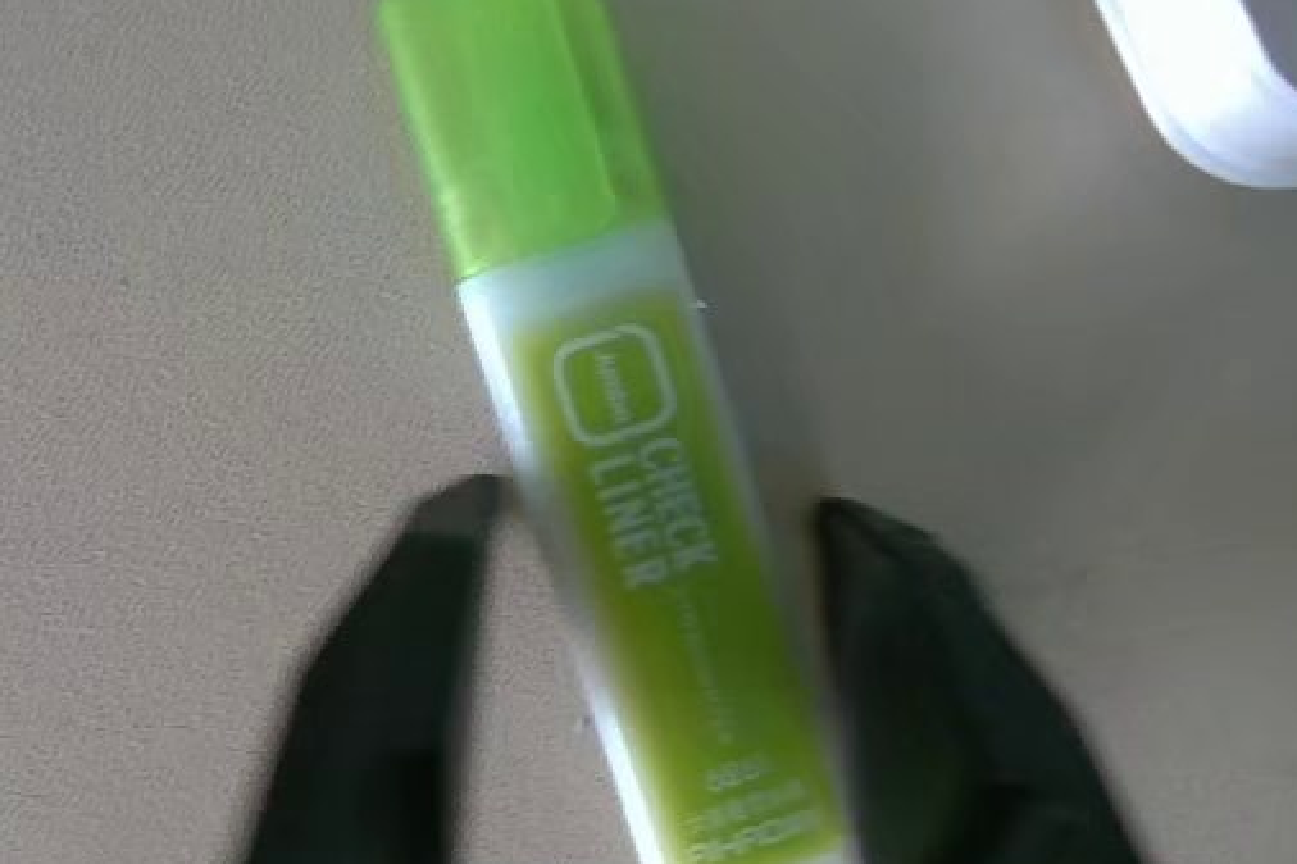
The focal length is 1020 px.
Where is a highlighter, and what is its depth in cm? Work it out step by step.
Location: (608, 416)
Endpoints: (517, 472), (727, 407)
Size in the image = √((727 − 517)² + (472 − 407)²) = 220 px
True size ≈ 2.3 cm
Depth = focal length × true size / size in the image = 1020 × 2.3 / 220 = 10.7 cm
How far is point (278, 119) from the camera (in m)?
0.118
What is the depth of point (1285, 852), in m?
0.121
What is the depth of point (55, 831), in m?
0.117
